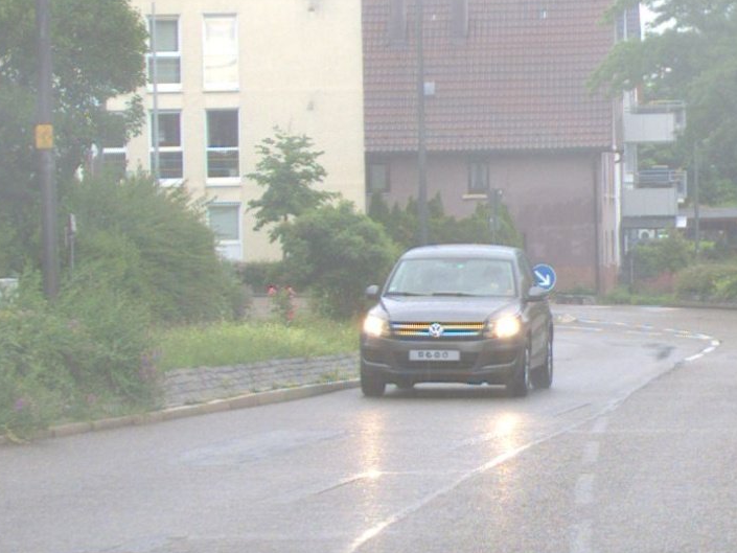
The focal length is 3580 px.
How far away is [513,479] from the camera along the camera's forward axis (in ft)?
77.6

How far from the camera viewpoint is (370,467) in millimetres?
24668

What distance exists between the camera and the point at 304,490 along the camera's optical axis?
22.3m

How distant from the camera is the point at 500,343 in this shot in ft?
124

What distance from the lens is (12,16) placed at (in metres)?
51.7

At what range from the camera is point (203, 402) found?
32.1 metres

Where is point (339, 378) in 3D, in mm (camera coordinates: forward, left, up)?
(38078, 313, -1077)

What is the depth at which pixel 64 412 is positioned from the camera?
27834 millimetres

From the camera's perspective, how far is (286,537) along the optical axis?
1866 centimetres

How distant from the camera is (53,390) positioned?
28.1 metres
